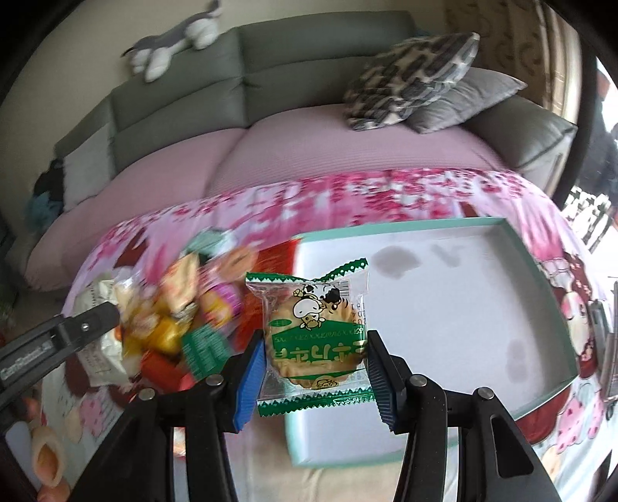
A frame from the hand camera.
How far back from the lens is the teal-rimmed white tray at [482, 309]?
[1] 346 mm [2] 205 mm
2
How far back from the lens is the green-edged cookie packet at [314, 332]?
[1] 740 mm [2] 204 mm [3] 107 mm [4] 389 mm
3
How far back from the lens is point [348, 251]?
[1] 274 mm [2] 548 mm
1
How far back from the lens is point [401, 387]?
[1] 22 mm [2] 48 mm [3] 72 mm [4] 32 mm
3
